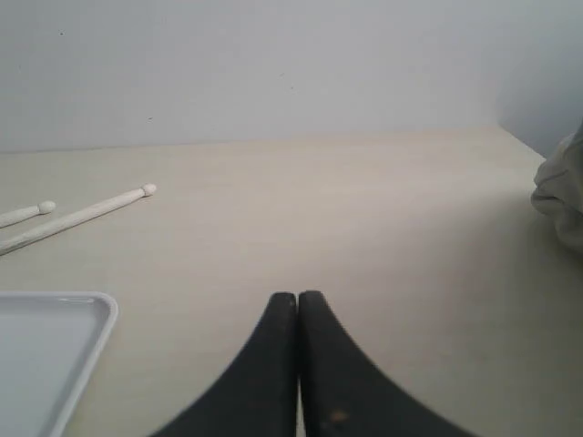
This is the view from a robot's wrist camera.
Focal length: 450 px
[INFO] farther object (pixel (308, 376) | pixel (510, 228)): pixel (510, 228)
[INFO] range to pixel (117, 310): 374 millimetres
[INFO] viewer distance to pixel (321, 17): 616 millimetres
[INFO] distant one of pixel (66, 67), pixel (495, 290): pixel (66, 67)
[INFO] pixel (174, 392) depth: 315 millimetres
